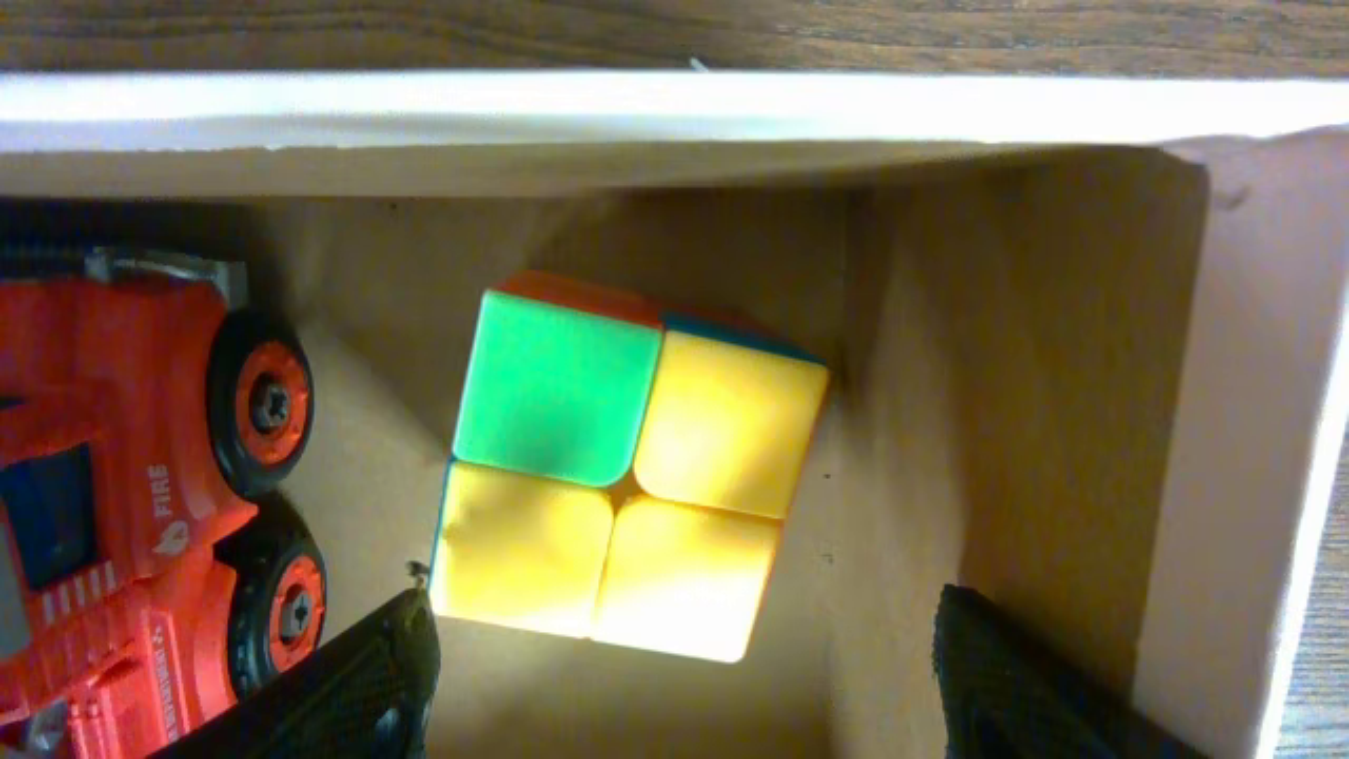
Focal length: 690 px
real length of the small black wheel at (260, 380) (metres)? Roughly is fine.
0.03 m
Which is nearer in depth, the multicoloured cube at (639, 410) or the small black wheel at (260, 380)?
The multicoloured cube
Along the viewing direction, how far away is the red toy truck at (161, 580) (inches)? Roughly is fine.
4 in
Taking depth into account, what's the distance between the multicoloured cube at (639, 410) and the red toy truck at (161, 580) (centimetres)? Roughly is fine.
8 cm
